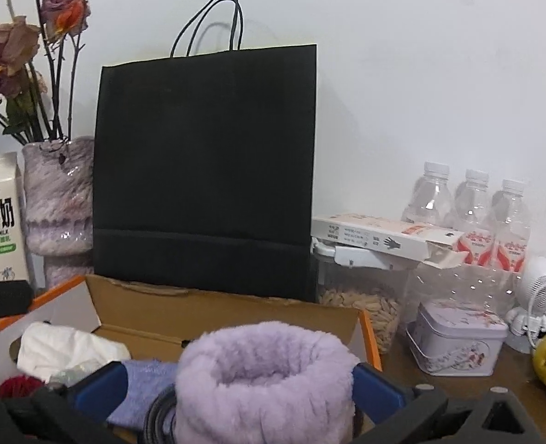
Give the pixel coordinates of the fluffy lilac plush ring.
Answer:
(265, 383)

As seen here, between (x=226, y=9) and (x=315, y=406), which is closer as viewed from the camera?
(x=315, y=406)

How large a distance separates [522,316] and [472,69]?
13.70 inches

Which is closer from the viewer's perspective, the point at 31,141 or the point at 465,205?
the point at 31,141

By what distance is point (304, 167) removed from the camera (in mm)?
316

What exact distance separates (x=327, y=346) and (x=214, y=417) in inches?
2.39

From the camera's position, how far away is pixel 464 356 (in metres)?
0.312

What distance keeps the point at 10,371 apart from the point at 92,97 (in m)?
0.402

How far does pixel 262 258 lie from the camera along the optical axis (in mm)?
341

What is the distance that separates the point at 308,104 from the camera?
304 mm

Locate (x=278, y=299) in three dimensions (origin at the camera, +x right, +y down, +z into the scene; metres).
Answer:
(0.006, 0.077, 0.333)

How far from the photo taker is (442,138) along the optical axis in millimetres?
411

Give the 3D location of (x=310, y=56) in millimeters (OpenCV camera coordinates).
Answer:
(37, -157, 295)

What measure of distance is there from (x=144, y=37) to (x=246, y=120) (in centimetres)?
26.0

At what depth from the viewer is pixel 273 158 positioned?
0.323 metres

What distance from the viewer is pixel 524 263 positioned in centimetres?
39.1

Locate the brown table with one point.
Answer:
[418,379]

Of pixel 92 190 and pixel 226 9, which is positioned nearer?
pixel 92 190

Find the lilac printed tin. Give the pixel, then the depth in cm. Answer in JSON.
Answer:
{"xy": [456, 344], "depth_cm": 31.2}

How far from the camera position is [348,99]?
0.419 meters

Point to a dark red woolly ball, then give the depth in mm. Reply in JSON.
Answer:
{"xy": [19, 385], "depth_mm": 200}
